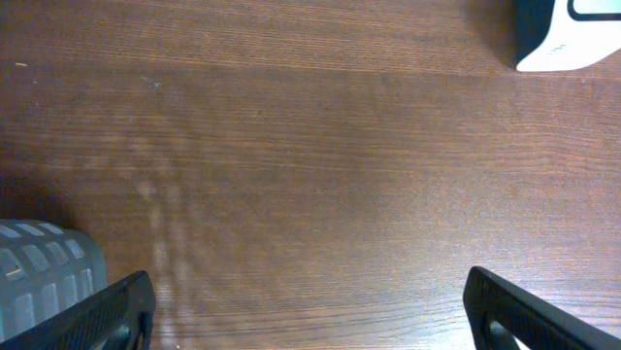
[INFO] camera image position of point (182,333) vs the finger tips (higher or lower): lower
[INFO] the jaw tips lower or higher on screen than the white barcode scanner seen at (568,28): lower
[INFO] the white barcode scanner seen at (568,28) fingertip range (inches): 13.6
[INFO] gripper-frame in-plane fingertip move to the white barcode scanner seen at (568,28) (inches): 9.3 right and 2.7 up
